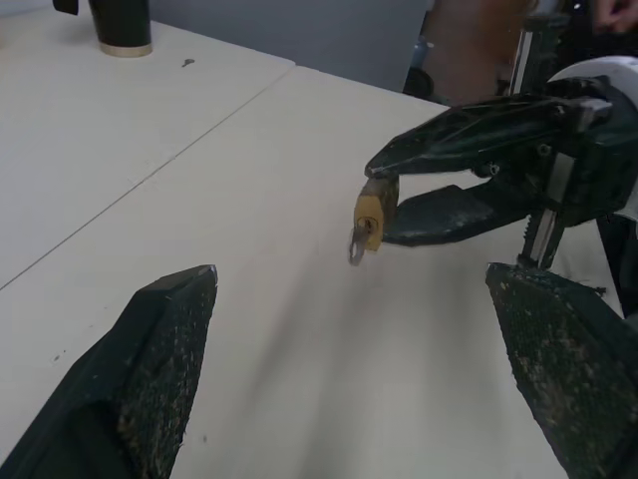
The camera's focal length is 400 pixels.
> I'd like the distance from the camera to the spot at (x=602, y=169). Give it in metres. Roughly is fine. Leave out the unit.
0.14
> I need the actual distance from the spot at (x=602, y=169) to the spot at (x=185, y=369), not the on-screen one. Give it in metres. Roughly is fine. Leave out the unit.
0.15
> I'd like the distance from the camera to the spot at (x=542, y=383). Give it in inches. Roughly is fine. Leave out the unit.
3
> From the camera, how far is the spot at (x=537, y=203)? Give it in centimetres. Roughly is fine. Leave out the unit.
16
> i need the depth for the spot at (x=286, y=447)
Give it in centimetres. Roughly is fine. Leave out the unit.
19
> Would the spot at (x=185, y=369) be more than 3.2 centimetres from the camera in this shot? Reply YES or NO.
YES
